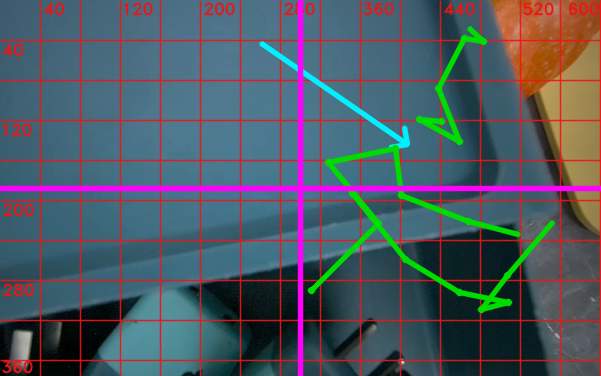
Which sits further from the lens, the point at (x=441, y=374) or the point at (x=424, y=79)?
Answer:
The point at (x=441, y=374) is the more distant one.
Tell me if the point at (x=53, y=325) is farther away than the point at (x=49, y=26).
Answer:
yes
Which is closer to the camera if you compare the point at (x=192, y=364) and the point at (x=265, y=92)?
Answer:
The point at (x=265, y=92) is closer to the camera.
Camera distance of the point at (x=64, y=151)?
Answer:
That's 6.7 centimetres.
